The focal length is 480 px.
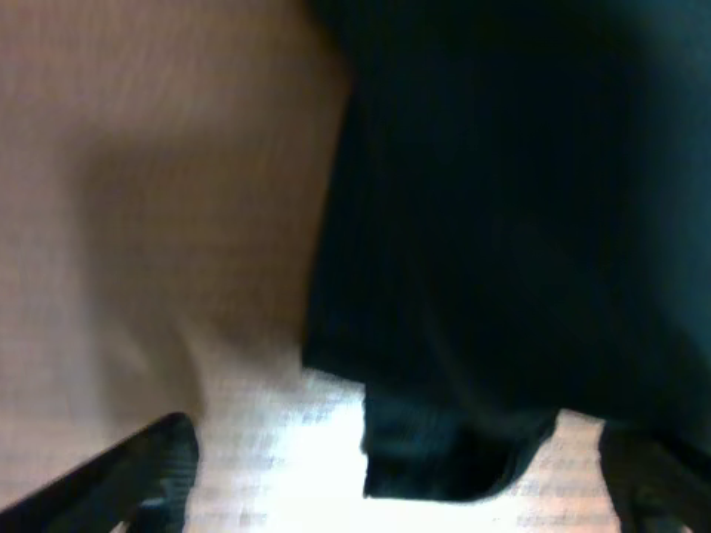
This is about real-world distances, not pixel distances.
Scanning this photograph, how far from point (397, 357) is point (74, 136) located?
2.96 inches

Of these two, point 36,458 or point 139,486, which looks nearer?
point 139,486

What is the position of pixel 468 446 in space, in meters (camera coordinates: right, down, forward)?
(0.025, 0.040, 0.104)

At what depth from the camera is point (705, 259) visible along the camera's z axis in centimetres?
9.8

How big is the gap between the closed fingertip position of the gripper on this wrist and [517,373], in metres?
0.029

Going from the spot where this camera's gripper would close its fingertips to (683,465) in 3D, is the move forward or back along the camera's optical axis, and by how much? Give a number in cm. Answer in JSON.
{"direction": "back", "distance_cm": 2.7}

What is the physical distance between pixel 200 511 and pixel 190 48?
3.86 inches

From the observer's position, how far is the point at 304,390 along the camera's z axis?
0.106m

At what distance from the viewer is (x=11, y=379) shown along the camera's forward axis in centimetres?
10.4

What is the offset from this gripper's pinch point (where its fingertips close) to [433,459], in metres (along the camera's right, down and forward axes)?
(0.009, 0.009, 0.011)

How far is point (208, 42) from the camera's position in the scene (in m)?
0.092

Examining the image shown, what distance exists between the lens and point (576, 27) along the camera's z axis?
9.0cm

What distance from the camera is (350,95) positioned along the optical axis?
93mm

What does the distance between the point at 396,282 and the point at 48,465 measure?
3.31 inches

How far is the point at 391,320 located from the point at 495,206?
0.031m

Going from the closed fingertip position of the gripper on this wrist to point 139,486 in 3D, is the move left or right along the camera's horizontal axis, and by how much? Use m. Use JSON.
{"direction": "left", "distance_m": 0.042}

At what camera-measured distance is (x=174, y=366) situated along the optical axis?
0.104 meters

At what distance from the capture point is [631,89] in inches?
3.62

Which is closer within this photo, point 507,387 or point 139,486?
point 139,486

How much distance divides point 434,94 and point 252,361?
0.217 ft

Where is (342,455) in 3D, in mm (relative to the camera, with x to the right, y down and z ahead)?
(-3, 43, 110)

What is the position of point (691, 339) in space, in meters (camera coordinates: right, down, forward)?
(0.076, 0.017, 0.101)

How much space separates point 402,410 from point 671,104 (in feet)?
0.279

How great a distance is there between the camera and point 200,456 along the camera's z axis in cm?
10.9
